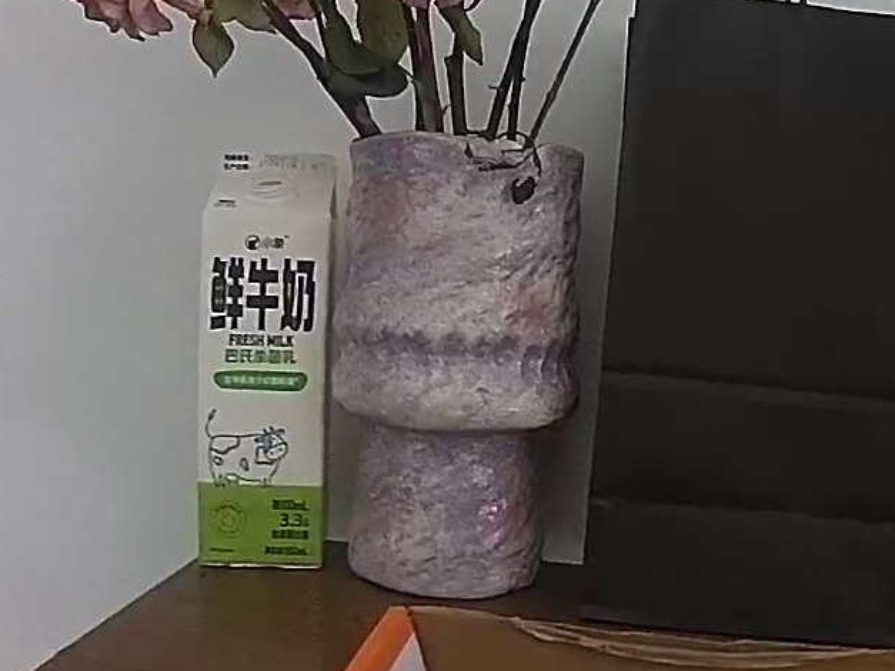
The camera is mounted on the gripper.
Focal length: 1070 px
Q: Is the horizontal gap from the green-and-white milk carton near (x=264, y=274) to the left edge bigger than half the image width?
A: No.
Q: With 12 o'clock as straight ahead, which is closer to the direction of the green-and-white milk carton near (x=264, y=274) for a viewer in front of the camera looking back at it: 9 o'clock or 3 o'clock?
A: 3 o'clock.
